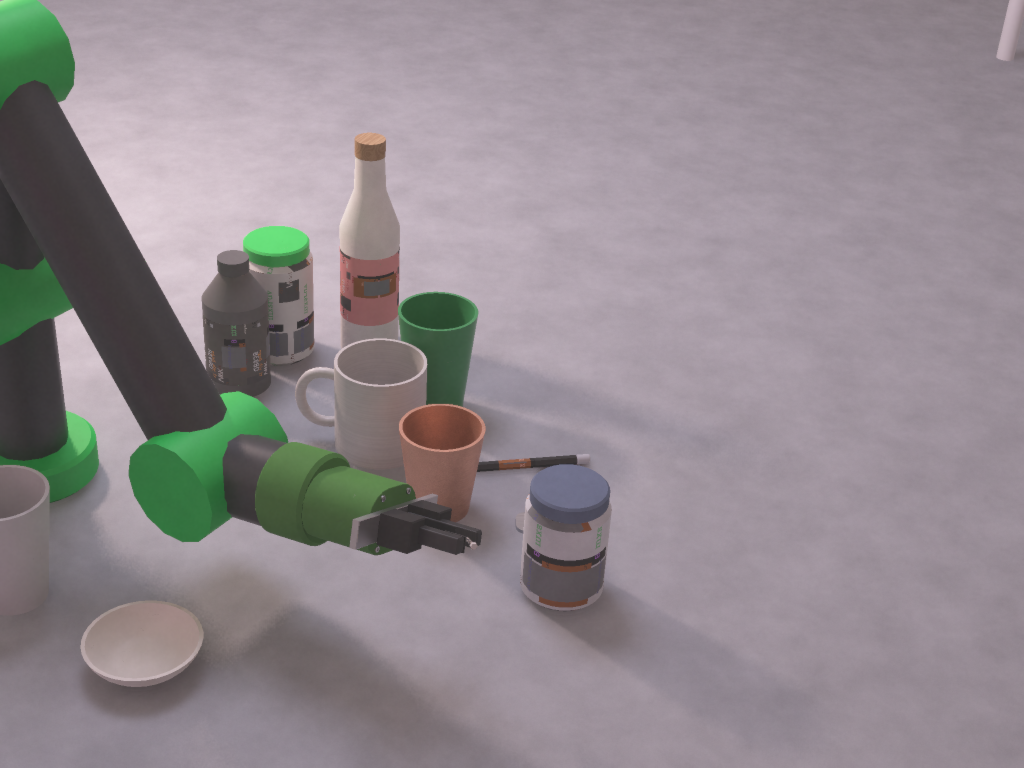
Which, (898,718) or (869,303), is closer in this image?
(898,718)

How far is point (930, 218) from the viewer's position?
1.907m

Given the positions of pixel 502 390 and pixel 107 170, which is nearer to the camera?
pixel 502 390

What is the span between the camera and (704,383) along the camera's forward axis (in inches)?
60.38

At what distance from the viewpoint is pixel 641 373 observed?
1.544 meters

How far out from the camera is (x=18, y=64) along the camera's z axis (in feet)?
3.632

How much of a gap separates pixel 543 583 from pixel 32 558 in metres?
0.400

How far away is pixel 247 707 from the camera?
1.107 meters

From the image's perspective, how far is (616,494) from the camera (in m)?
1.360

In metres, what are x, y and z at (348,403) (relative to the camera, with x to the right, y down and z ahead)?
(-0.147, 0.018, 1.346)

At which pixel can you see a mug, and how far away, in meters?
(370, 405), 1.337 meters

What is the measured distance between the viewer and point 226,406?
1.173m

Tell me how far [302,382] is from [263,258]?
153 mm

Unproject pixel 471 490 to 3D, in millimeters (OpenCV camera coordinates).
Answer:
(-35, 93, 1306)

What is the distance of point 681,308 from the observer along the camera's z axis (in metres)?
1.667

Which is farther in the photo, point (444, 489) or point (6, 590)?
point (444, 489)

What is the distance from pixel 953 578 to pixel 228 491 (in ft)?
2.032

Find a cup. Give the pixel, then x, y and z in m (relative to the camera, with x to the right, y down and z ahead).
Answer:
(441, 343), at (-0.065, -0.038, 1.385)

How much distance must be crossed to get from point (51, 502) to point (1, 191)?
291 mm
